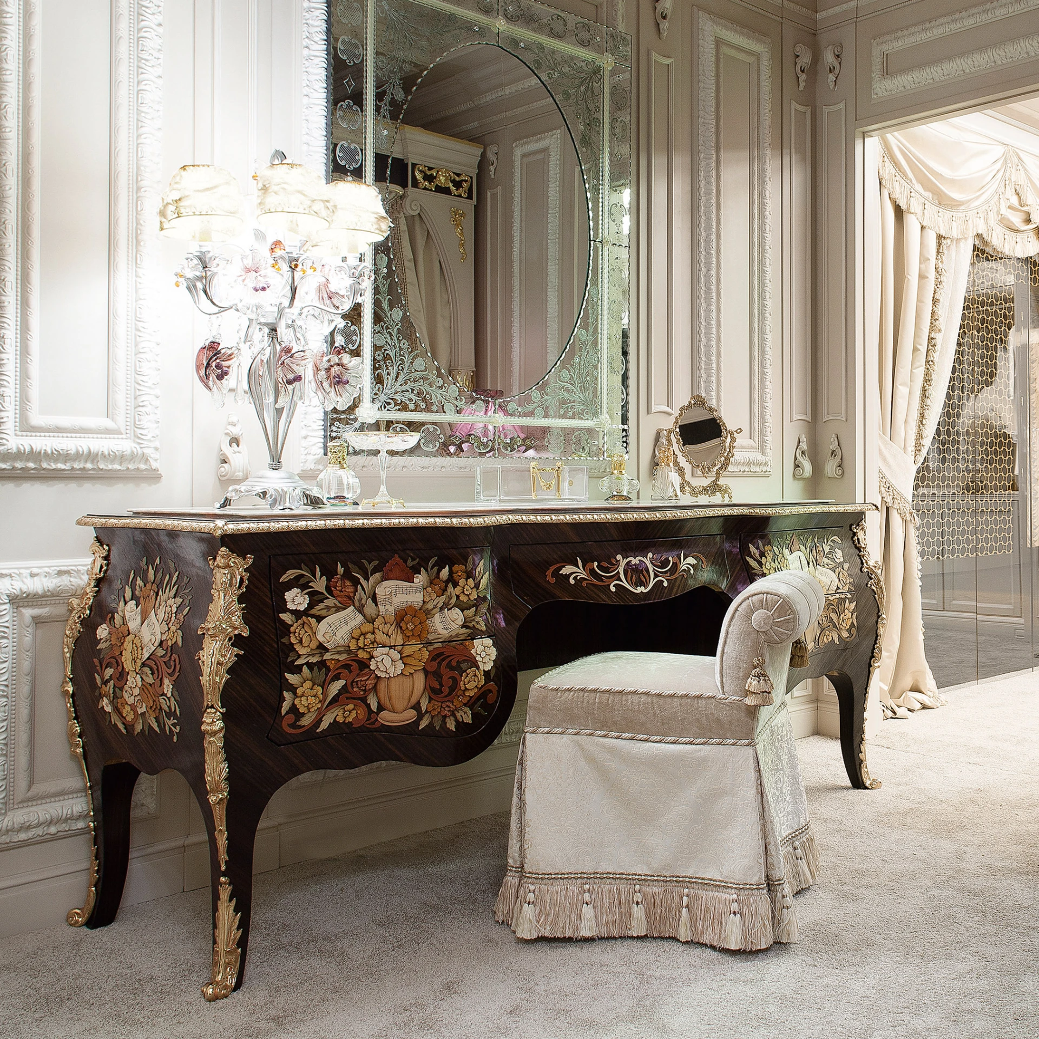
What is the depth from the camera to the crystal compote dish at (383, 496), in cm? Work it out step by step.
Opposite edges: (382, 431), (382, 506)
Physical size parallel to the image plane ≈ 18.6 cm
Size in the image = 506 - 431 = 75 px
Focal length ≈ 1000 px
Depth = focal length * physical size / size in the image = 1000 * 18.6 / 75 = 248.0 cm
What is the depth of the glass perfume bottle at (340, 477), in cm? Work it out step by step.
Opposite edges: (329, 442), (351, 505)
Physical size parallel to the image plane ≈ 15.4 cm
Size in the image = sqrt((351 - 329)^2 + (505 - 442)^2) = 67 px
Depth = focal length * physical size / size in the image = 1000 * 15.4 / 67 = 229.9 cm
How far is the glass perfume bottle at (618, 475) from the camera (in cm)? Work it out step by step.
Opposite edges: (619, 452), (619, 501)
Physical size parallel to the image plane ≈ 15.5 cm
Size in the image = 501 - 452 = 49 px
Depth = focal length * physical size / size in the image = 1000 * 15.5 / 49 = 316.3 cm
